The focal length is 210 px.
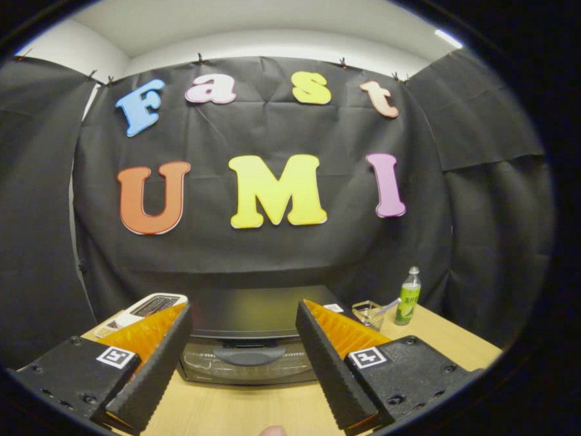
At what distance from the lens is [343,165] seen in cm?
79.5

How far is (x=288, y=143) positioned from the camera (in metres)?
0.771

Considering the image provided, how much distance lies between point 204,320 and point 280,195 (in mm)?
532

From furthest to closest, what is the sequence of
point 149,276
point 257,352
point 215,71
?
point 215,71, point 149,276, point 257,352

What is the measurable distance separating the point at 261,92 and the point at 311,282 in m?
0.923

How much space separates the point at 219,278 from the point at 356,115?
38.57 inches

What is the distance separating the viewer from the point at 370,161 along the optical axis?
79.4 cm

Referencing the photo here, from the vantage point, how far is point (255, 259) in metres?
0.671

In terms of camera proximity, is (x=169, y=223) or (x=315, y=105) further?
(x=315, y=105)

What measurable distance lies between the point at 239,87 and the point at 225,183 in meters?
0.547

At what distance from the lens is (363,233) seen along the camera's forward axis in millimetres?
755

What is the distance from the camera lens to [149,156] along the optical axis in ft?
2.085

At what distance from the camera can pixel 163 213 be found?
623 mm

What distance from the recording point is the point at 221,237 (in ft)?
2.170

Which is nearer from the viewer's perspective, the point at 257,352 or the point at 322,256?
the point at 257,352

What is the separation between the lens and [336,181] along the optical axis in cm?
77.8

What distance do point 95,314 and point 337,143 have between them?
136.8 centimetres

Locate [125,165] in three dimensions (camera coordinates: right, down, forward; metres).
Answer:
(-0.629, -0.249, 0.606)

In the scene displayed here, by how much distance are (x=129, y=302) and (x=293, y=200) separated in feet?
2.569

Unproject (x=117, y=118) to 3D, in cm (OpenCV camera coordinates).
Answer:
(-75.0, -55.2, 59.4)

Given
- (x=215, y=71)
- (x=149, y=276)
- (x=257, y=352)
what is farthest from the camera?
(x=215, y=71)

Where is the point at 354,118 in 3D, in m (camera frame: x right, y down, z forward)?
(0.320, -0.518, 0.833)
